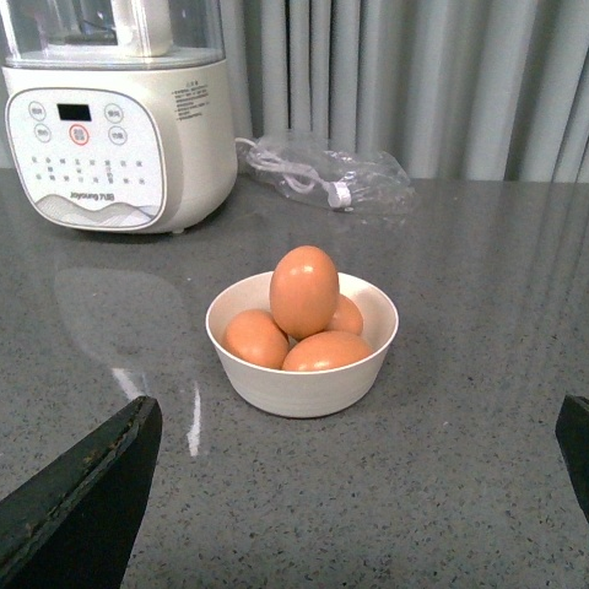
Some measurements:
Hey, is the white bowl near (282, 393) within 100 mm of your fingertips right now? Answer yes or no. no
Hey, is the appliance within 200 mm of your fingertips right now? Answer yes or no. no
Hey, is the egg near (304, 279) within 100 mm of your fingertips right now? Answer yes or no. no
